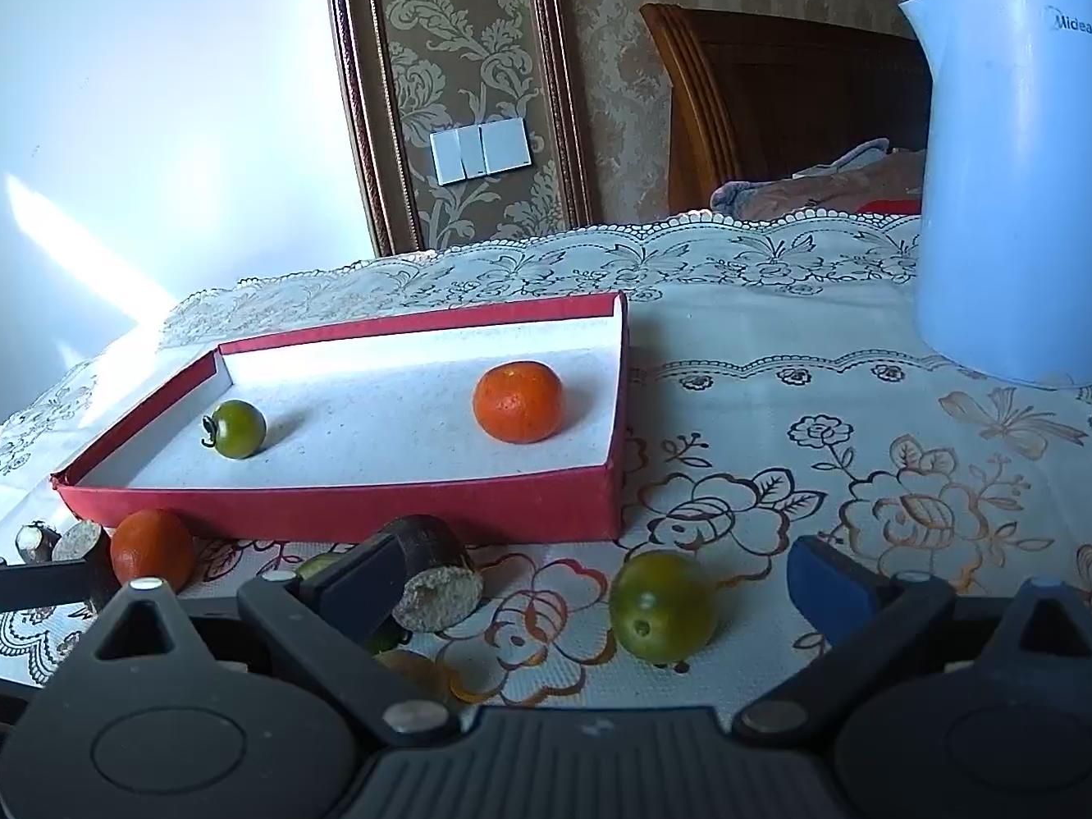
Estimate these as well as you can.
**Someone wants to drag the pale blue kettle at (x=1034, y=236) to the orange at (x=520, y=395). Do they drag it right or left in the picture? Answer in JSON.**
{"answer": "left"}

**In this wrist-camera shot, is the pale blue kettle at (x=1034, y=236) to the right or the left of the green tomato at (x=661, y=599)? Answer in JSON.**
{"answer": "right"}

**Is the orange at (x=520, y=395) less than 0.02 metres wide? Answer in JSON.**
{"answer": false}

**If the gripper picked up the green tomato at (x=661, y=599), would it bring it closer to the camera or farther from the camera to place it at the pale blue kettle at (x=1034, y=236)? Answer in JSON.**
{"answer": "farther"}

**Vertically in the image, from the orange at (x=520, y=395) to the pale blue kettle at (x=1034, y=236): up or down? Answer in JSON.**
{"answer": "up"}

